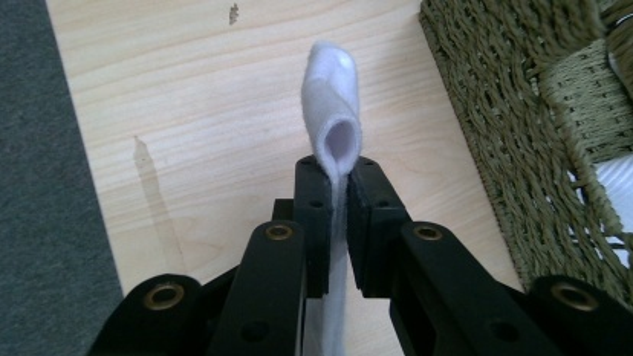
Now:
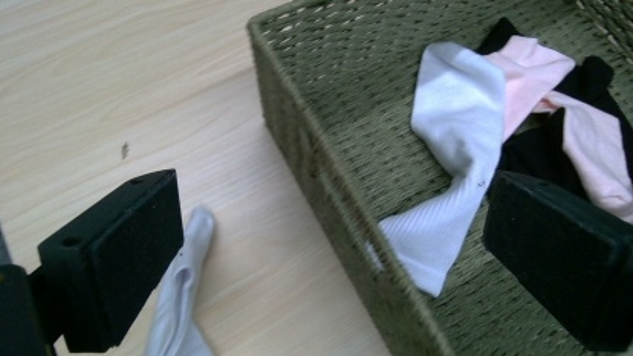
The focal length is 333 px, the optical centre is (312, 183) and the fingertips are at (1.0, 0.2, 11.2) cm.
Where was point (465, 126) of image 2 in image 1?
out of view
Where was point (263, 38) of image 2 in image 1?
out of view
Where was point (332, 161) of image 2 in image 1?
out of view
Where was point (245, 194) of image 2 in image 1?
[384, 102]
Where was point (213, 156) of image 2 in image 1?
[348, 44]
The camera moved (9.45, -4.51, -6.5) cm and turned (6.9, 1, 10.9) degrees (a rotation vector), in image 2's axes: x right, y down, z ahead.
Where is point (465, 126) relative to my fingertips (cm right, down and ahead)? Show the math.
Same point in image 1: out of view, so can't triangulate
Estimated depth ≈ 28.1 cm
Right of the camera = (x - centre x) * depth / focal length = (465 - 312) * 28.1 / 333 = 12.9 cm
Down from the camera = (y - centre y) * depth / focal length = (126 - 183) * 28.1 / 333 = -4.8 cm
Offset = (right, down, depth) - fingertips = (12.9, -4.8, 28.1) - (1.0, 0.2, 11.2) = (11.9, -5.0, 16.9) cm
Between the fingers? no
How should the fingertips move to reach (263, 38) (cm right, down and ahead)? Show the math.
Same point in image 1: out of view, so can't triangulate
Estimated depth ≈ 19.9 cm
Right of the camera = (x - centre x) * depth / focal length = (263 - 312) * 19.9 / 333 = -2.9 cm
Down from the camera = (y - centre y) * depth / focal length = (38 - 183) * 19.9 / 333 = -8.7 cm
Offset = (right, down, depth) - fingertips = (-2.9, -8.7, 19.9) - (1.0, 0.2, 11.2) = (-3.9, -8.9, 8.7) cm
Between the fingers? no
